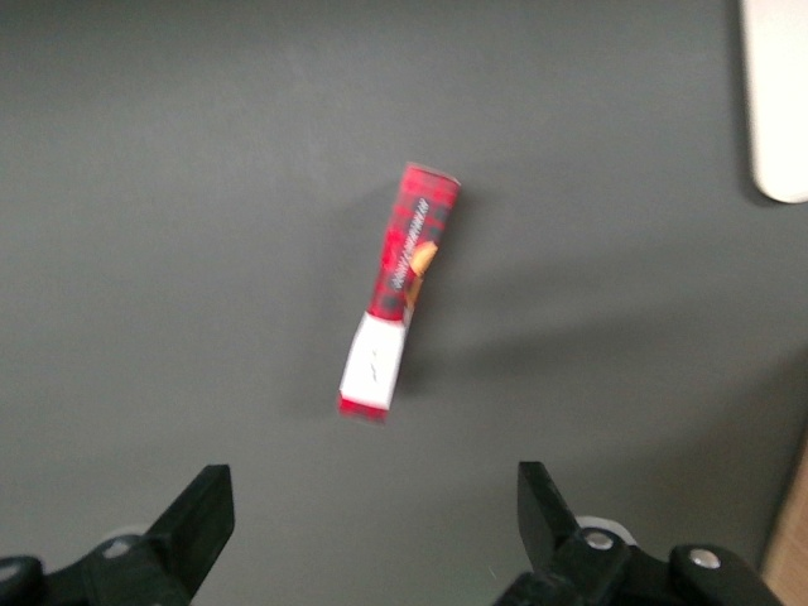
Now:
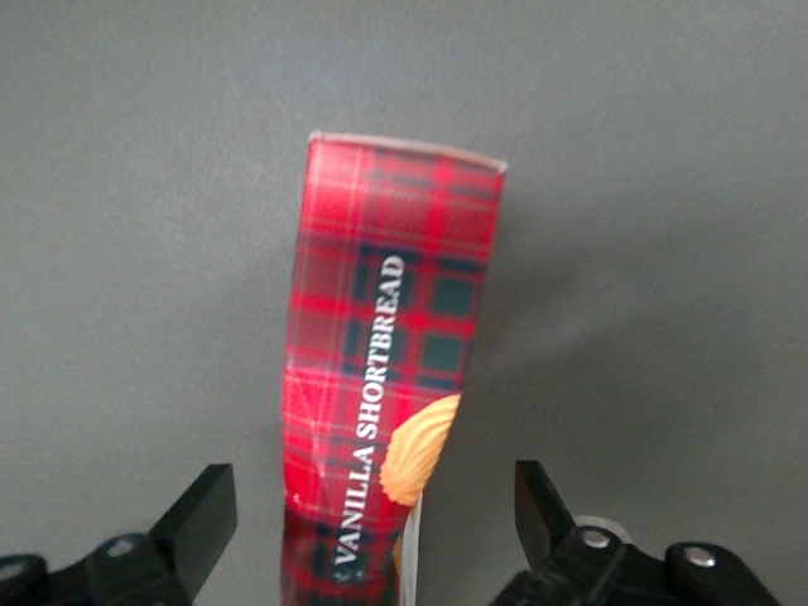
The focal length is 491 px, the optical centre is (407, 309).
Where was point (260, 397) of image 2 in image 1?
[346, 260]
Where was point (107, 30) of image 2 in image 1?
[312, 91]
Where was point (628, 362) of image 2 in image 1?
[509, 271]
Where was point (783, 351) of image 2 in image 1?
[576, 276]
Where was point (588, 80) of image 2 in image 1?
[509, 146]
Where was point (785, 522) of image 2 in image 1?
[568, 355]
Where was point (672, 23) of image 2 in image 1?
[546, 129]
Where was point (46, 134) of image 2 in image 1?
[276, 129]
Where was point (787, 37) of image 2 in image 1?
[591, 144]
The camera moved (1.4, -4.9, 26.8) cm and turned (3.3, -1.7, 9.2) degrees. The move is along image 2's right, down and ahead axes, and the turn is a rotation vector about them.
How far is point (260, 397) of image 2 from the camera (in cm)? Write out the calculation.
In image 1: (346, 260)
Lens distortion: small
Without the rotation = (346, 260) rotated by (-3.3, 1.7, -9.2) degrees = (356, 298)
Shift in y = 298 - 397 = -99 px
Pixels from centre = 298 - 309 = -11 px
Depth = (focal length * move down - pixels from centre * move ahead) / shift = (491 * (-4.9) - (-11) * 26.8) / (-99) = (-2405.9 - (-294.8)) / (-99) = -2111.1 / (-99) = 21.3 cm
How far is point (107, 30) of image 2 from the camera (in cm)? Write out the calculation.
In image 1: (312, 91)
Lens distortion: small
Without the rotation = (312, 91) rotated by (-3.3, 1.7, -9.2) degrees = (299, 141)
Shift in x = 299 - 107 = 192 px
Pixels from centre = 299 - 407 = -108 px
Depth = (focal length * move right - pixels from centre * move ahead) / shift = (491 * 1.4 - (-108) * 26.8) / 192 = (687.4 - (-2894.4)) / 192 = 3581.8 / 192 = 18.7 cm
